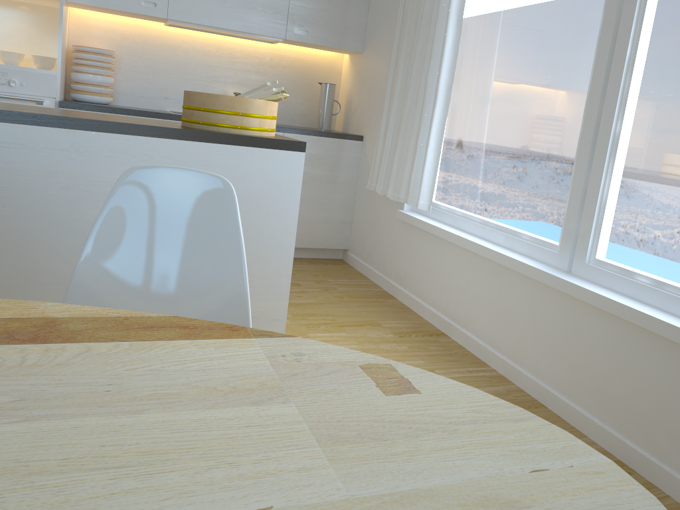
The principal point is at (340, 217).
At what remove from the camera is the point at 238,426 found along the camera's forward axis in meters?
0.61

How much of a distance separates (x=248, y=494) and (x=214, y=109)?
1.85 meters

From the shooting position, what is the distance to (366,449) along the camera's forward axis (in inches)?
23.6

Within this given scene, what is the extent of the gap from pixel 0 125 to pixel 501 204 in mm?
2158

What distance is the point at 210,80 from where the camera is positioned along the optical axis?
14.3 feet

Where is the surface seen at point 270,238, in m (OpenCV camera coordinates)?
(-0.27, 0.08, 2.27)

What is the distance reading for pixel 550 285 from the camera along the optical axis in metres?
2.37

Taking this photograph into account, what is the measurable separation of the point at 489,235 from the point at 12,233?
2.08m

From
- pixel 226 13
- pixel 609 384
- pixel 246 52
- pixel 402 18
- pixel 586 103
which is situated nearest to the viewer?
pixel 609 384

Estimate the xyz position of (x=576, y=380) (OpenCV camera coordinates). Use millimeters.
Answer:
(918, 629, 2278)

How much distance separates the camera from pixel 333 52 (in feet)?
15.3

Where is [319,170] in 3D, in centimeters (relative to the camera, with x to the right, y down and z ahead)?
(-15, -34, 420)

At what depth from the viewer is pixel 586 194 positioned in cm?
239

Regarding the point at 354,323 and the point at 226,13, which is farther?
the point at 226,13

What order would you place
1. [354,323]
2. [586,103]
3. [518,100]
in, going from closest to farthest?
[586,103] → [518,100] → [354,323]

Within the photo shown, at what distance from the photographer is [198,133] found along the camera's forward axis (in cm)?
209

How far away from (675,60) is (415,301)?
1.87m

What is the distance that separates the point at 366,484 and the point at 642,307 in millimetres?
1800

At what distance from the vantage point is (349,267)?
4261 mm

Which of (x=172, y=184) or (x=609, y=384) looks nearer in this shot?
(x=172, y=184)

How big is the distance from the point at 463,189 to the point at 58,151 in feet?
6.74

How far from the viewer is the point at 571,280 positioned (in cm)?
230

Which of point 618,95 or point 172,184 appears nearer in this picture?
point 172,184
